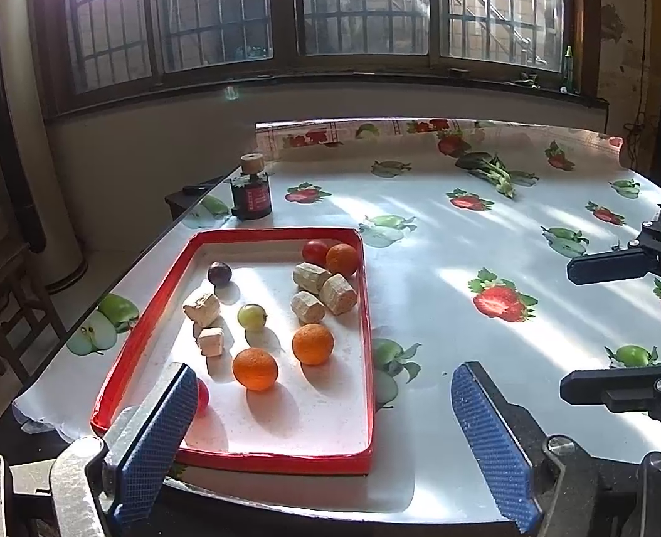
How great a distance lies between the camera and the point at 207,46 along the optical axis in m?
1.585

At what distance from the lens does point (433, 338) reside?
342 millimetres

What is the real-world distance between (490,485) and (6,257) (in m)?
1.713

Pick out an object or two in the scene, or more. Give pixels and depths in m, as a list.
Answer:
- green grape (251, 315): 0.346 m
- red tray (366, 353): 0.297 m
- white fruit-print cloth (500, 253): 0.460 m
- dark plum (219, 273): 0.408 m

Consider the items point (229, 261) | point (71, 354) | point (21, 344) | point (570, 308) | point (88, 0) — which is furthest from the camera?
point (88, 0)

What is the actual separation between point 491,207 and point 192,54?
66.60 inches

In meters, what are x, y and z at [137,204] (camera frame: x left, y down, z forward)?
(1.011, -0.331, 1.828)

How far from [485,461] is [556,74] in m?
1.758

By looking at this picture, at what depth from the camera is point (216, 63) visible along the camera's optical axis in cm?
162.2

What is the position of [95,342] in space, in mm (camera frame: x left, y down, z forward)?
(230, 74, 324)

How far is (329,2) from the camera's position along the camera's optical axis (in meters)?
1.408

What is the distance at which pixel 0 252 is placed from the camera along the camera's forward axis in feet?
3.877

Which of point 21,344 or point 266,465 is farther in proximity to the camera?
point 21,344

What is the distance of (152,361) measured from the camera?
0.318 m

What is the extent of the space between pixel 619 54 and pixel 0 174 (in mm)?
2872

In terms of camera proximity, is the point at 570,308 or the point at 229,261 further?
the point at 229,261

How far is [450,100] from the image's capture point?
1376 mm

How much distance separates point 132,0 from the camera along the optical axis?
57.09 inches
